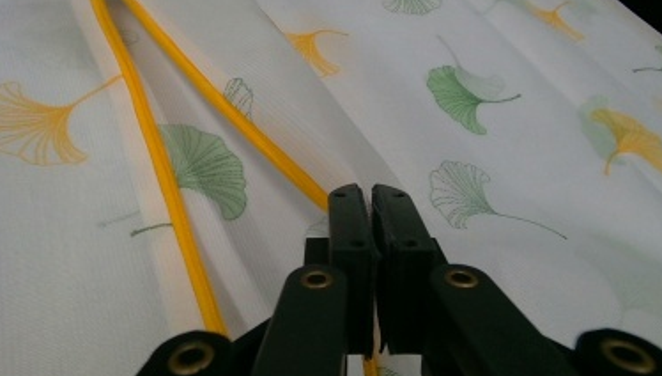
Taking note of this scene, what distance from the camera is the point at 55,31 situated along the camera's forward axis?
0.188 m

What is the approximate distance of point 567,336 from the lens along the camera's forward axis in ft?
0.530

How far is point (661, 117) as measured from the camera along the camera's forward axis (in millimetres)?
264

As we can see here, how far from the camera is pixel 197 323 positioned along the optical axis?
0.127 meters

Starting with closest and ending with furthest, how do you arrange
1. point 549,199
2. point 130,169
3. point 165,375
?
point 165,375 < point 130,169 < point 549,199

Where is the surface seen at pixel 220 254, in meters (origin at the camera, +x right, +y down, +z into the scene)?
(-0.042, 0.025, 0.147)

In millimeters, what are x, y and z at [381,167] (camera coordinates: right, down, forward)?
(24, -10, 186)

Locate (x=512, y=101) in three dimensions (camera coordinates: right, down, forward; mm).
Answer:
(113, -53, 237)

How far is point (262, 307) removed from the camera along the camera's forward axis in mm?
140

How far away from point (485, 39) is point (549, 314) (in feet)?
0.620

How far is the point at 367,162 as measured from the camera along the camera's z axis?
0.595 feet

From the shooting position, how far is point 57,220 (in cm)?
14.2

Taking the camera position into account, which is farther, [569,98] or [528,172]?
[569,98]

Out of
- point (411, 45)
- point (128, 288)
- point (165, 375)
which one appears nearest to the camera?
point (165, 375)

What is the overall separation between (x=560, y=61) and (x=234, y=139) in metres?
0.240

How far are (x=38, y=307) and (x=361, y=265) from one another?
116mm

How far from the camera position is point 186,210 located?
0.503ft

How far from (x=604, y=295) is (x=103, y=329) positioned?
0.684ft

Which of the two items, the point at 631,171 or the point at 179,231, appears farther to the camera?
the point at 631,171

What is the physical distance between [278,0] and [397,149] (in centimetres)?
12.6

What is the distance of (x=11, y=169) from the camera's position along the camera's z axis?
5.82 inches

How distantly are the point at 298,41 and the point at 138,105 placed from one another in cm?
9.8

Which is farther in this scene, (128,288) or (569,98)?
(569,98)
